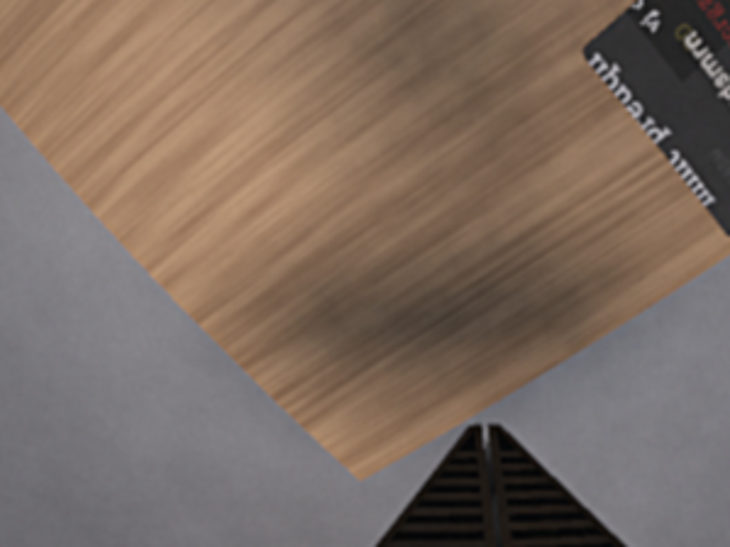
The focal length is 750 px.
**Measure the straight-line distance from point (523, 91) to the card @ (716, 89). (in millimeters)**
About 62 mm.

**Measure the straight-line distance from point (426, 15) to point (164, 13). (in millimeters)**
About 77 mm.

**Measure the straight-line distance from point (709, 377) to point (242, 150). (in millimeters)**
About 187 mm.

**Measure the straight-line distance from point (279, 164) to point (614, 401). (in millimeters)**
About 149 mm.

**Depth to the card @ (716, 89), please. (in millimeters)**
208 mm from the camera.

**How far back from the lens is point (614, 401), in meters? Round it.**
That's 0.26 m.

